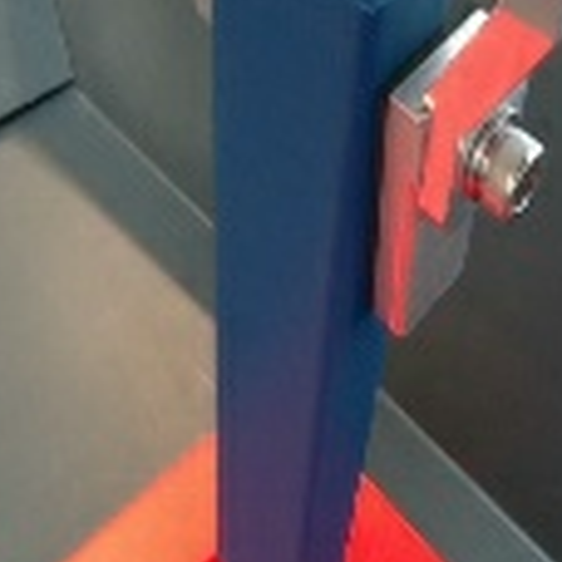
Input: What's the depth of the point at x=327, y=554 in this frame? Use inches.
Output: about 7.8 in
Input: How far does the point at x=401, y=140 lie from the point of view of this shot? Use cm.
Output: about 12.1 cm
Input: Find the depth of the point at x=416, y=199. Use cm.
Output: about 12.5 cm
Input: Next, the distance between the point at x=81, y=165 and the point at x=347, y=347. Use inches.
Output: about 11.5 in
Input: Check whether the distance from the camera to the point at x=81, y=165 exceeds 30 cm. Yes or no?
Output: yes
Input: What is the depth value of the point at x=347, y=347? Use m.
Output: about 0.151 m
